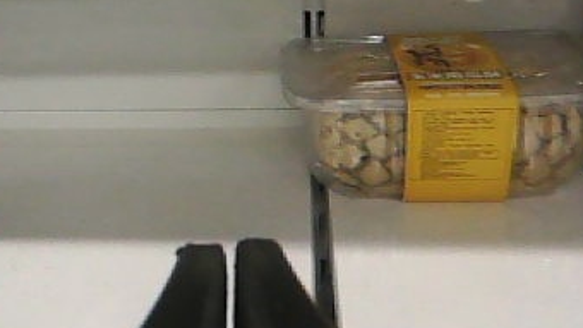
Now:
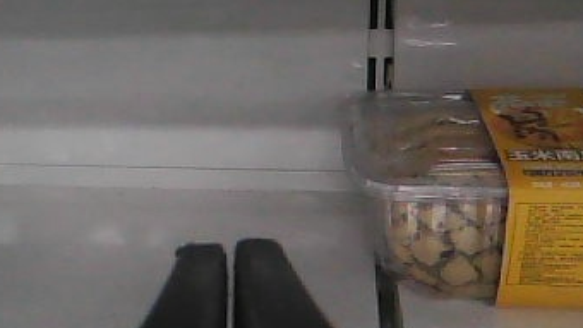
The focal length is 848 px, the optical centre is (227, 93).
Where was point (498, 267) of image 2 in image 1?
[403, 166]
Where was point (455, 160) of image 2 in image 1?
[368, 81]
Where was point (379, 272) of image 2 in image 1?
[313, 180]
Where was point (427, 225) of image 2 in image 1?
[348, 135]
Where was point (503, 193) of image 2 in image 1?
[403, 103]
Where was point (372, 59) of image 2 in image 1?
[307, 12]
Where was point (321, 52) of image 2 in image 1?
[264, 7]
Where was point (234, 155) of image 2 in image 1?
[193, 97]
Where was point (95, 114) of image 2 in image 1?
[74, 65]
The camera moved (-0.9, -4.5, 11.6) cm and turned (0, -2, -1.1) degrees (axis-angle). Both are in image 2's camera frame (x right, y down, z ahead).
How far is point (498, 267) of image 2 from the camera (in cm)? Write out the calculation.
In image 1: (403, 166)
Lens distortion: small
With the camera's turn undone = (403, 166) rotated by (0, 2, 1.1) degrees = (433, 170)
Shift in y = 170 − 267 = -97 px
Pixels from centre = 170 − 93 = 77 px
Depth = (focal length × move down − pixels from centre × move ahead) / shift = (848 × (-4.5) − 77 × 11.6) / (-97) = (-3816 − 893.2) / (-97) = -4709.2 / (-97) = 48.5 cm
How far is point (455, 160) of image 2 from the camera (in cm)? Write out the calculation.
In image 1: (368, 81)
Lens distortion: small
With the camera's turn undone = (368, 81) rotated by (0, 2, 1.1) degrees = (399, 84)
Shift in y = 84 − 160 = -76 px
Pixels from centre = 84 − 93 = -9 px
Depth = (focal length × move down − pixels from centre × move ahead) / shift = (848 × (-4.5) − (-9) × 11.6) / (-76) = (-3816 − (-104.4)) / (-76) = -3711.6 / (-76) = 48.8 cm
